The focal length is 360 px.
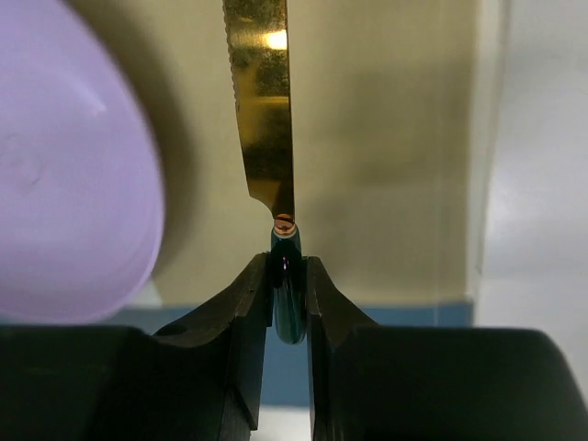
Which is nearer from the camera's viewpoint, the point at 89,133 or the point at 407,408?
the point at 407,408

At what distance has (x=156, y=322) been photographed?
236 mm

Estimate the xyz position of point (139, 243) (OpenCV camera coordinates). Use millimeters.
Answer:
(-91, 14, 200)

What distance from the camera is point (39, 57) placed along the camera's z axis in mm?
167

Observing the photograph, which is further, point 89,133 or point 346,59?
point 89,133

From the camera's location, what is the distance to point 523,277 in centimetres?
18.3

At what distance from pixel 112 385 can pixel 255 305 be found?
0.065m

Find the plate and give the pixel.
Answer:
[64,183]

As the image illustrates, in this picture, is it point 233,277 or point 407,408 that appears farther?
point 233,277

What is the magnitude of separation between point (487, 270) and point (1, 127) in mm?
263

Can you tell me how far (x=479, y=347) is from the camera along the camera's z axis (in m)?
0.032

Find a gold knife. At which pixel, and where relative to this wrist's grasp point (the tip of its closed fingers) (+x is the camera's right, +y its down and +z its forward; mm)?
(262, 110), offset (-6, -50, -44)

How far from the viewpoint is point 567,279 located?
0.180 m

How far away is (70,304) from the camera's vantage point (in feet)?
0.723

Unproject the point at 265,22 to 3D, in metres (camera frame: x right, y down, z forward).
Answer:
(-0.009, -0.049, 0.090)

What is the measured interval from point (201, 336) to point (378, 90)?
0.126 meters

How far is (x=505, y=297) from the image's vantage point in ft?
0.621

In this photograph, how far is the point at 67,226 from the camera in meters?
0.209

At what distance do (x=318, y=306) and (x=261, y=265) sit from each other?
4.3cm
